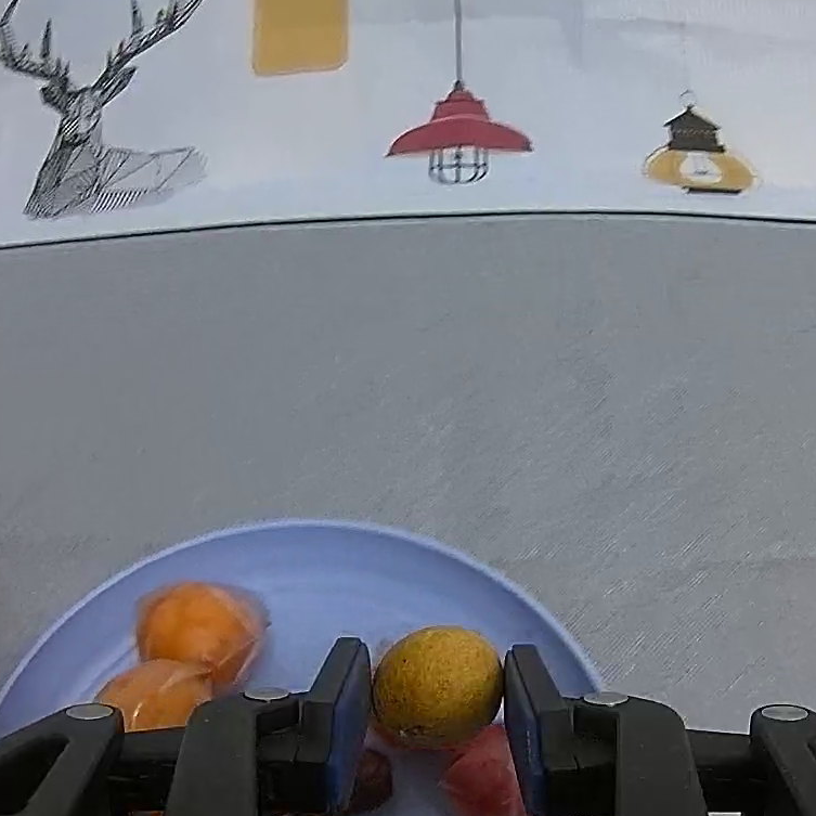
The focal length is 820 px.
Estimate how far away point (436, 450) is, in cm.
31.1
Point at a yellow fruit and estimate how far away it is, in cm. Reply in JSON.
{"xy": [436, 682], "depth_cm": 13.9}
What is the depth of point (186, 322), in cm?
37.2
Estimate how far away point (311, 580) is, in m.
0.262
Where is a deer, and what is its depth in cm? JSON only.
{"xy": [87, 172], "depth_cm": 45.9}
